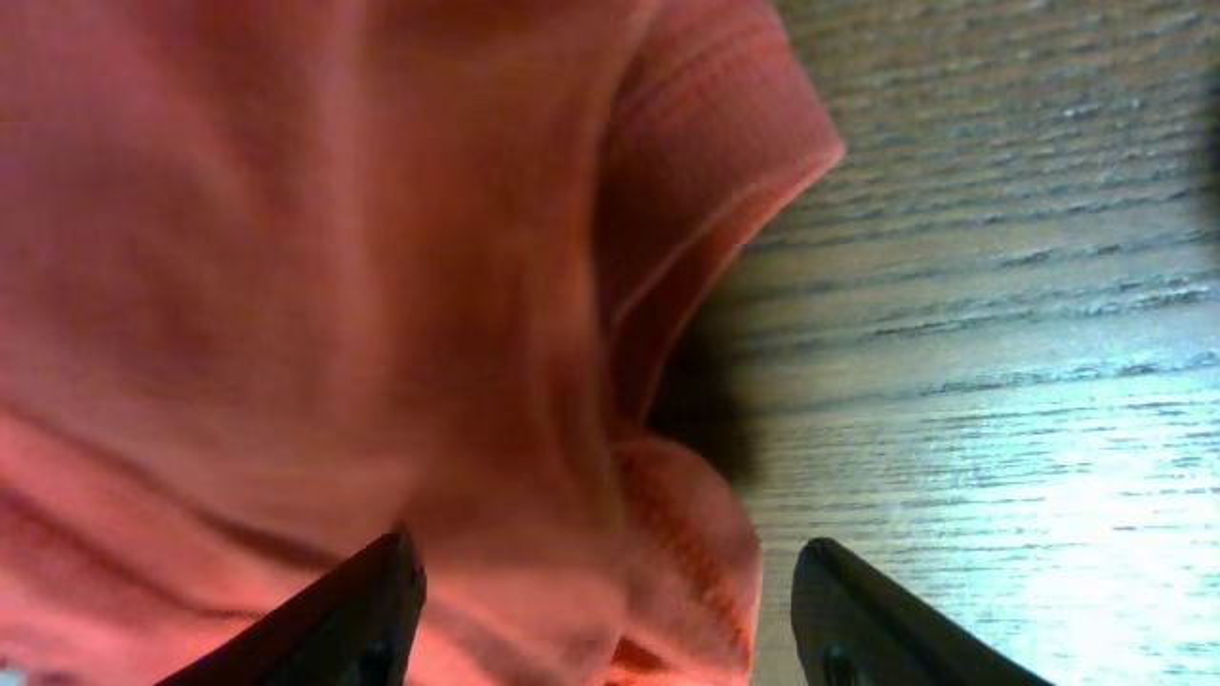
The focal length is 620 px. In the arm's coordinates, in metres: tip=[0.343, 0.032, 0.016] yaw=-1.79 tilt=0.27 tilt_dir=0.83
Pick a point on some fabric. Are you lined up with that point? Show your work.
Fabric: at (384, 212)
Where the gripper would land: (618, 528)
Offset right in the image ≈ -0.039 m
Offset up in the image ≈ 0.052 m
Image right, in the arm's axes = (cos(yaw), sin(yaw)) = (cos(-1.79), sin(-1.79)) = (-0.217, -0.976)
Image up, in the arm's axes = (-sin(yaw), cos(yaw)) = (0.976, -0.217)
Move = offset right × image right + offset up × image up = -0.039 × (-0.217, -0.976) + 0.052 × (0.976, -0.217) = (0.059, 0.027) m
Target = tip + move = (0.343, 0.032) + (0.059, 0.027) = (0.402, 0.059) m
Distance to move = √(0.059² + 0.027²) = 0.065 m
Lined up (within 0.02 m)? 0.065 ≥ 0.02, so no
